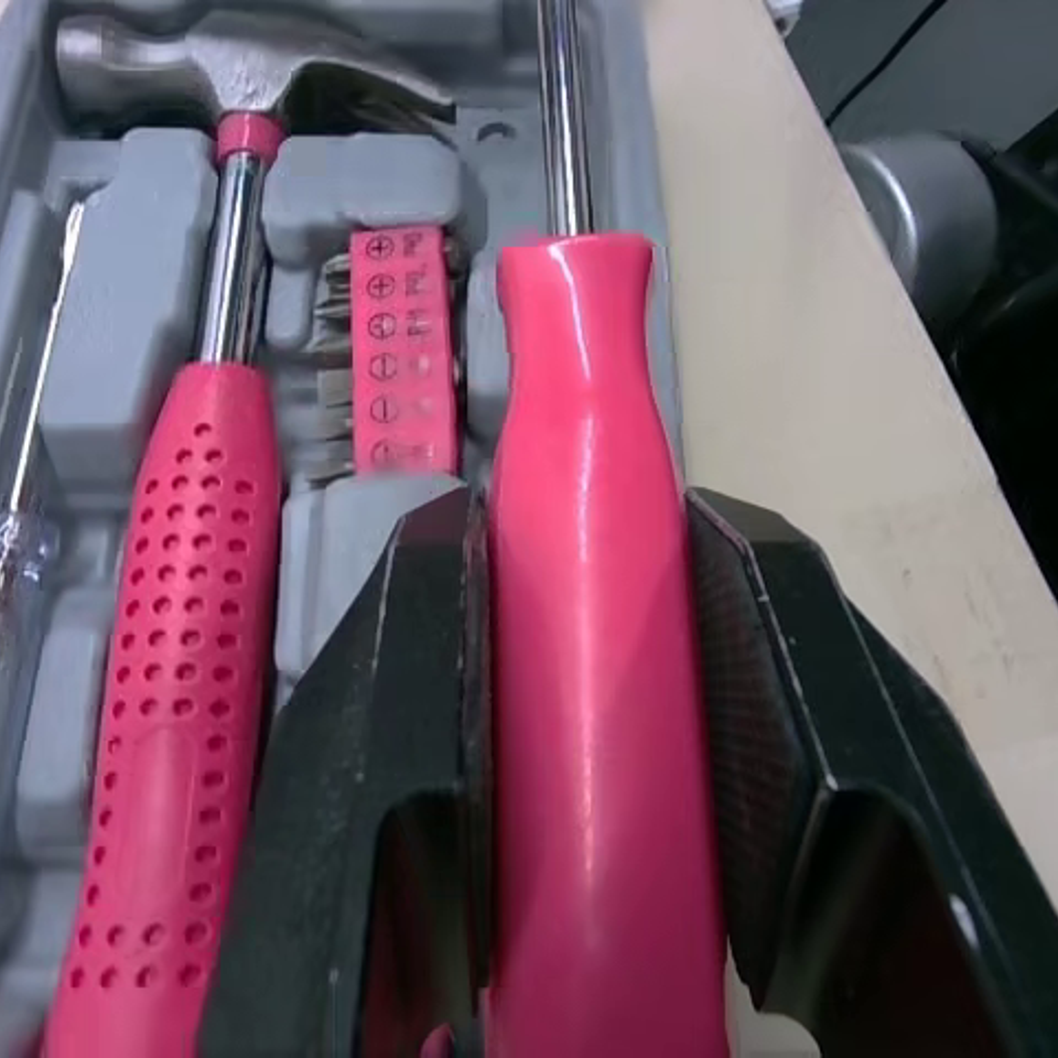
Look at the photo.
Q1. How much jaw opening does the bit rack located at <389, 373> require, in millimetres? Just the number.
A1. 16

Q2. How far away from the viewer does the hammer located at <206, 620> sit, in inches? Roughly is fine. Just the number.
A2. 4

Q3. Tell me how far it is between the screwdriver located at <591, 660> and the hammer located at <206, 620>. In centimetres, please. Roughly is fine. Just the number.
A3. 6

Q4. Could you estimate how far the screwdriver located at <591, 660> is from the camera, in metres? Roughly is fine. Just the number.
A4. 0.08

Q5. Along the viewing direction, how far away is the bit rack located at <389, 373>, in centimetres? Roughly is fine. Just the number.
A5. 13

